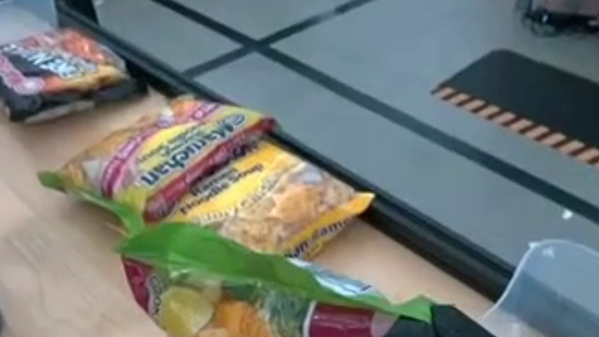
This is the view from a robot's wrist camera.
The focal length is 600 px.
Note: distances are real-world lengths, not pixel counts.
How distant is pixel (588, 129) from pixel (368, 72)?

0.84 meters

What's the camera depth reading for pixel (144, 15)?

2.83 meters

How long would a straight line from pixel (566, 266) to pixel (144, 15) be?

2.74 meters

Checking: how far is pixel (434, 54) from my camera right now?

2.42 meters

hey which is further back, pixel (258, 205) or pixel (588, 129)

pixel (588, 129)

Camera-to-pixel (566, 266) range?

0.32 meters

